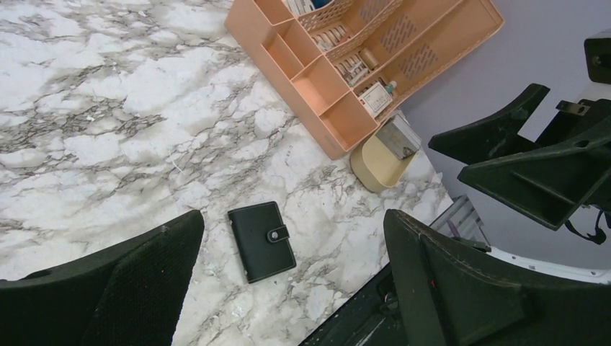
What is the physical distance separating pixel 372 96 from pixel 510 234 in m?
0.479

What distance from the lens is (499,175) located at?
23.6 centimetres

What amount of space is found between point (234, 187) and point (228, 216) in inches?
1.82

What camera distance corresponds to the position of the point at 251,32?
54.2cm

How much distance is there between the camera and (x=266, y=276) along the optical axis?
0.434m

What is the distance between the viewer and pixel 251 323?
1.368ft

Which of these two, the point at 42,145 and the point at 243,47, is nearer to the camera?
the point at 42,145

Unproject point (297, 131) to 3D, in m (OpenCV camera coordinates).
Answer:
(-0.021, -0.084, 0.575)

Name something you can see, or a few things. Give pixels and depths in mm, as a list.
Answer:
- card holder (261, 241): 448 mm
- tan oval dish (378, 162): 658 mm

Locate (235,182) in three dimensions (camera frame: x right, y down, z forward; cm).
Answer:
(-11.1, 0.7, 47.5)

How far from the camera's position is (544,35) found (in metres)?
0.578

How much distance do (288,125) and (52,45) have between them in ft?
1.147

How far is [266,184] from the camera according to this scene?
50.3cm

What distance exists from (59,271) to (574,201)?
0.976 feet

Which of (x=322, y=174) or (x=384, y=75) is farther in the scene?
(x=384, y=75)

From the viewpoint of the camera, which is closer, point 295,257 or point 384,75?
point 295,257

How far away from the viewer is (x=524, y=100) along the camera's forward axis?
308 mm

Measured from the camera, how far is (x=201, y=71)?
50.9 centimetres
